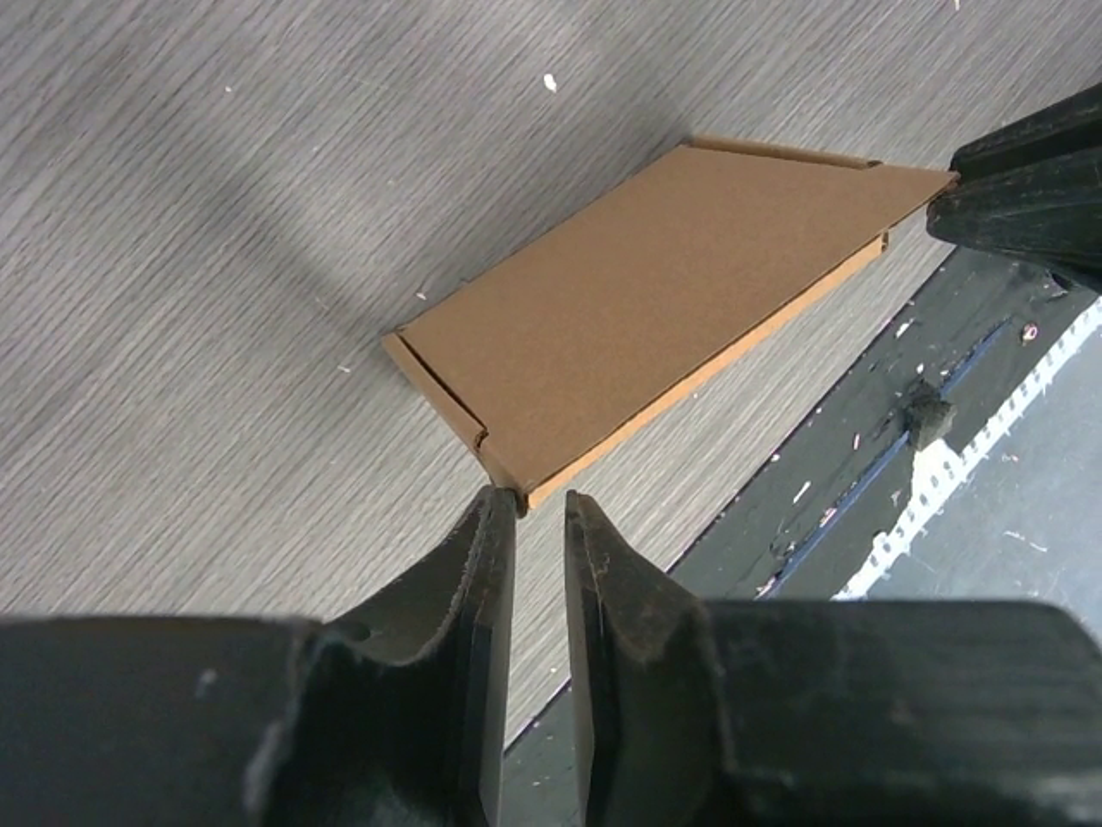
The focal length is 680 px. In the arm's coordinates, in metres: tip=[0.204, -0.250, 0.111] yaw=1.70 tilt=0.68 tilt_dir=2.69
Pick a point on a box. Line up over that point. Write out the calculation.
Box: pixel (572, 343)
Spot straight below the gripper: (424, 386)
Error right in the image ≈ 0.021 m
Error up in the image ≈ 0.029 m
Image right, in the arm's axes = (cos(yaw), sin(yaw)) = (cos(1.70), sin(1.70)) = (-0.129, 0.992)
Image up, in the arm's axes = (-sin(yaw), cos(yaw)) = (-0.992, -0.129)
Move = error right × image right + error up × image up = 0.021 × (-0.129, 0.992) + 0.029 × (-0.992, -0.129) = (-0.031, 0.017) m
Goal = tip + move = (0.204, -0.250) + (-0.031, 0.017) = (0.173, -0.233) m
Distance to move = √((-0.031)² + 0.017²) = 0.035 m
Already lined up (within 0.02 m)? 0.035 ≥ 0.02, so no
